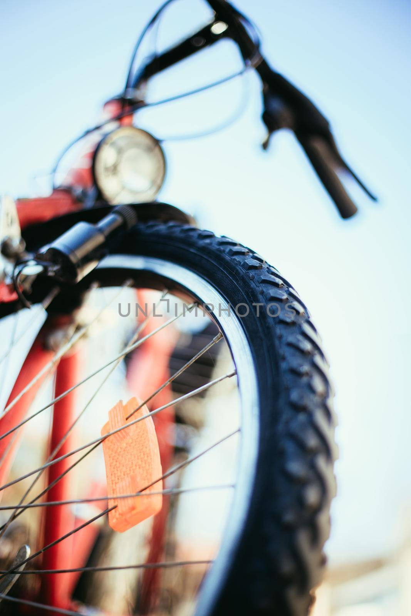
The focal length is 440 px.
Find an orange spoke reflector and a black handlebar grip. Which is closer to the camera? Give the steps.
Orange spoke reflector: pixel (132, 466), depth: about 26.2 cm
Black handlebar grip: pixel (327, 172), depth: about 41.9 cm
Depths: 26.2 < 41.9
Closer: orange spoke reflector
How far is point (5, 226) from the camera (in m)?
0.378
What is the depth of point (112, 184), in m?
0.488
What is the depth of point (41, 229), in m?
0.420
